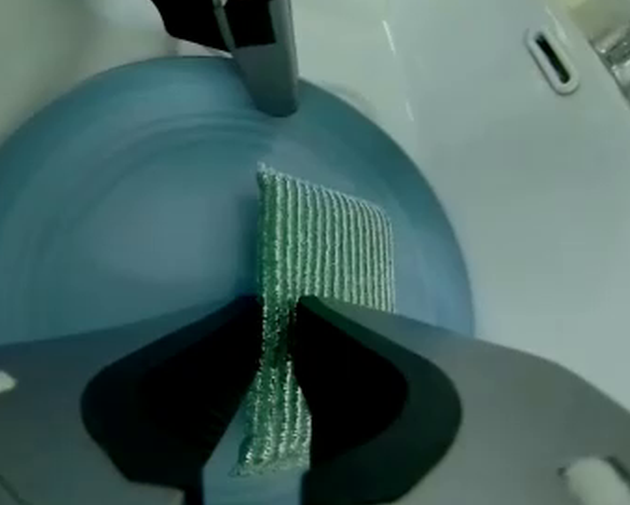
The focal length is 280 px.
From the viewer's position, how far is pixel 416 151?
0.667 ft

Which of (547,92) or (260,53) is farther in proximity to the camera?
(547,92)

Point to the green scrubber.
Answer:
[328, 239]

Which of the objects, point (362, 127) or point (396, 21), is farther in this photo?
point (396, 21)

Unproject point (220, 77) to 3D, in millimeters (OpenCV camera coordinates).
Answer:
(-48, -87, 118)

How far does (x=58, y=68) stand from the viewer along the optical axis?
3.64 inches

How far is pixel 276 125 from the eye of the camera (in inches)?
5.53

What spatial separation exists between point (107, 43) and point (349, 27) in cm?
21.7

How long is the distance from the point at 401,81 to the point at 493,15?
0.311 feet

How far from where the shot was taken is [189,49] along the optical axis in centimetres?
15.4

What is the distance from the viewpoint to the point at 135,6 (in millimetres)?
121

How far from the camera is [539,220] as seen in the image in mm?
142

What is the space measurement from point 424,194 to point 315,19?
0.193m

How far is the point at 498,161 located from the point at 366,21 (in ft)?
0.642

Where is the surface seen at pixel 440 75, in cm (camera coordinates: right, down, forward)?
(10.7, -13.6, 18.9)

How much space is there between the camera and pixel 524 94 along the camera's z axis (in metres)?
0.140

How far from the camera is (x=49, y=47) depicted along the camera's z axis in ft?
0.276

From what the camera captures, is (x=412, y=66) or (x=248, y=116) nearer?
(x=248, y=116)
